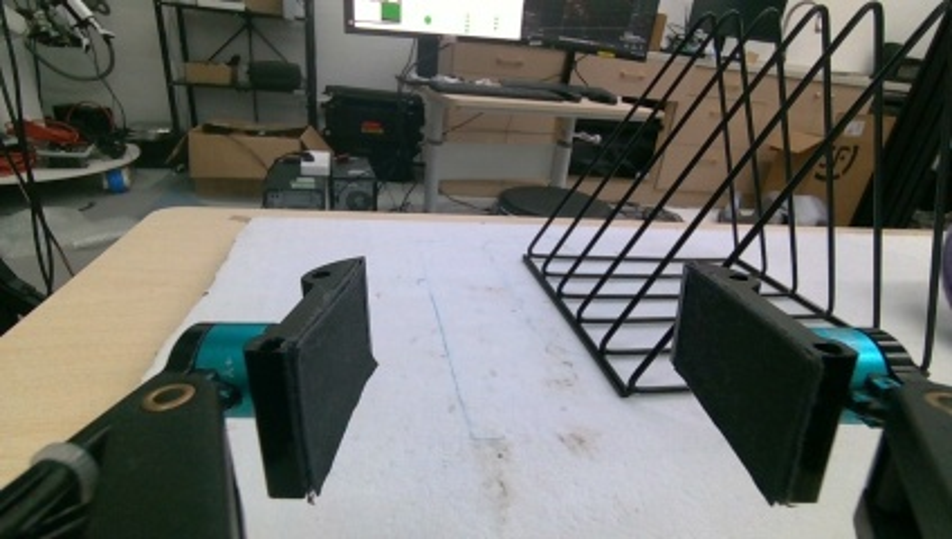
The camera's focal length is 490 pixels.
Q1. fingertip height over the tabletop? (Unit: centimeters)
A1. 9.1 cm

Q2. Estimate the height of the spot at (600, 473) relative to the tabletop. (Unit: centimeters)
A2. 0.0 cm

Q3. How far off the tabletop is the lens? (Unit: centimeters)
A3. 14.2 cm

